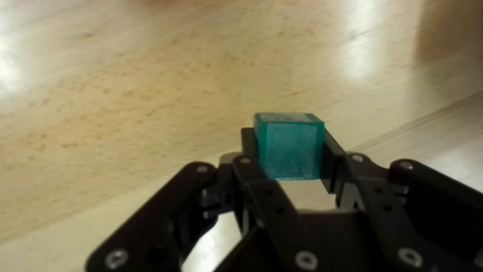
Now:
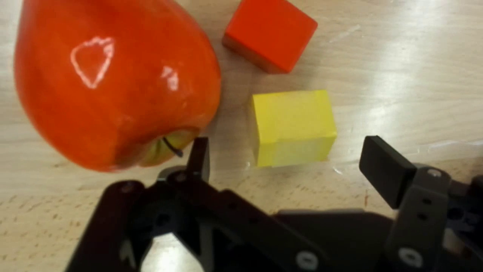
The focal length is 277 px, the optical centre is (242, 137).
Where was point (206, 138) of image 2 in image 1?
moved
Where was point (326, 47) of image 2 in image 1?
out of view
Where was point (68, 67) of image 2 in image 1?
out of view
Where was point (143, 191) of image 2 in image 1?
on the gripper
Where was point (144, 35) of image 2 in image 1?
out of view
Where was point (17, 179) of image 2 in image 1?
[58, 60]
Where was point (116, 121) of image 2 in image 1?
out of view
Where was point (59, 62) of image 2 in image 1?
out of view
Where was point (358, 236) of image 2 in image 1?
on the gripper
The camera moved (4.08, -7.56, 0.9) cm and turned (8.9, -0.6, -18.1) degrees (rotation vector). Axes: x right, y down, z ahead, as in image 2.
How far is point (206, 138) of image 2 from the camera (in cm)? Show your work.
In image 1: it moved, so can't triangulate
Depth by eye ≈ 15.2 cm
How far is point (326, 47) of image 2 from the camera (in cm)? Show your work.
In image 1: out of view, so can't triangulate
Depth by eye ≈ 17.0 cm
